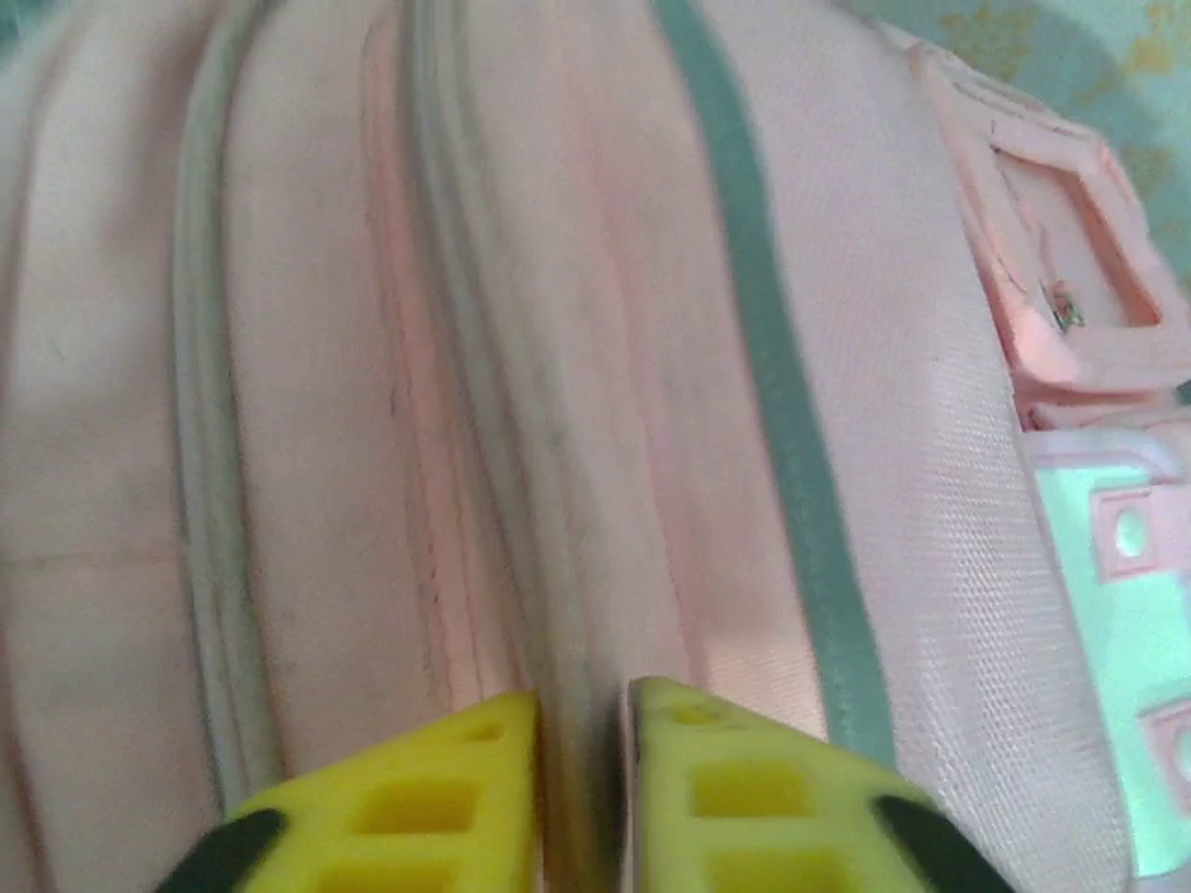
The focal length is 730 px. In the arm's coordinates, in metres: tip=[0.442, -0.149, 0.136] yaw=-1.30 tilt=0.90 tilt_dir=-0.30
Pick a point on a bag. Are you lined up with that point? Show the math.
Bag: pixel (561, 335)
Where the gripper would land if lowered straight down: (595, 719)
Gap right in the image ≈ -0.004 m
Gap up in the image ≈ 0.054 m
Image right, in the arm's axes = (cos(yaw), sin(yaw)) = (cos(-1.30), sin(-1.30)) = (0.267, -0.964)
Image up, in the arm's axes = (-sin(yaw), cos(yaw)) = (0.964, 0.267)
Move = gap right × image right + gap up × image up = -0.004 × (0.267, -0.964) + 0.054 × (0.964, 0.267) = (0.051, 0.018) m
New position = tip + move = (0.442, -0.149) + (0.051, 0.018) = (0.493, -0.131) m
Length of the move = √(0.051² + 0.018²) = 0.054 m
Lined up (within 0.02 m)? 0.054 ≥ 0.02, so no
